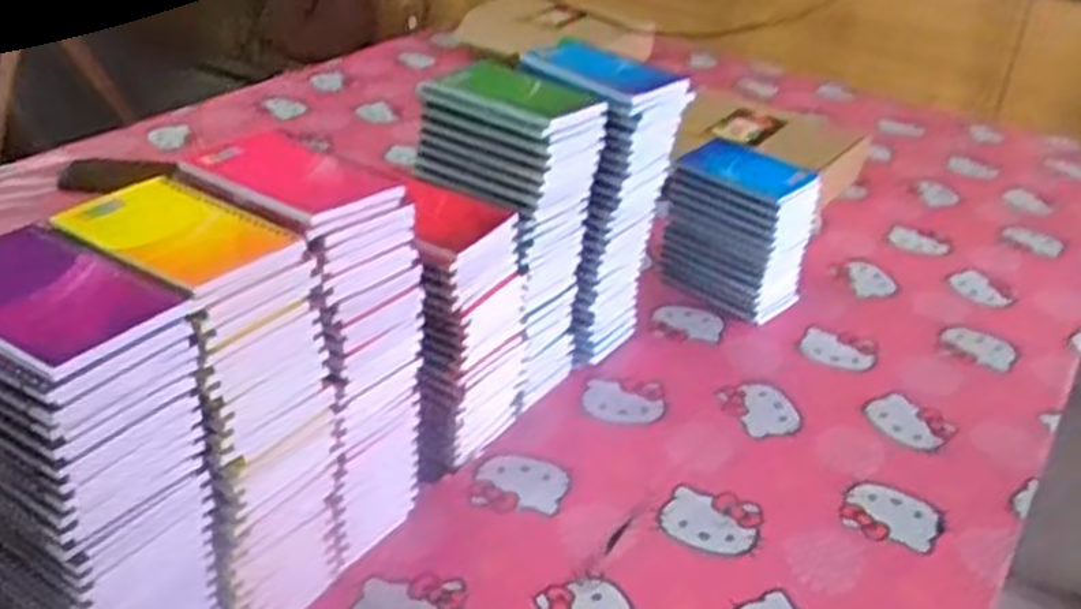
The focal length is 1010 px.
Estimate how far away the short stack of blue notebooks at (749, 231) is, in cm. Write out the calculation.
Endpoints: (757, 150), (713, 306)
Actual size ≈ 17.4 cm
Size in pixels = √((757 - 713)² + (306 - 150)²) = 162 px
Depth = focal length × actual size / size in pixels = 1010 × 17.4 / 162 = 108.5 cm
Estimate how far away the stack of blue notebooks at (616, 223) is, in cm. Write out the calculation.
Endpoints: (557, 41), (614, 349)
Actual size ≈ 29.9 cm
Size in pixels = √((614 - 557)² + (349 - 41)²) = 313 px
Depth = focal length × actual size / size in pixels = 1010 × 29.9 / 313 = 96.5 cm
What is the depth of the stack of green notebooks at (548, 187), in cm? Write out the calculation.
Endpoints: (565, 87), (521, 410)
Actual size ≈ 29.0 cm
Size in pixels = √((565 - 521)² + (410 - 87)²) = 326 px
Depth = focal length × actual size / size in pixels = 1010 × 29.0 / 326 = 89.8 cm
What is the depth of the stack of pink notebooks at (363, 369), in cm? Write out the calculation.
Endpoints: (244, 136), (403, 519)
Actual size ≈ 30.8 cm
Size in pixels = √((403 - 244)² + (519 - 136)²) = 415 px
Depth = focal length × actual size / size in pixels = 1010 × 30.8 / 415 = 75.0 cm
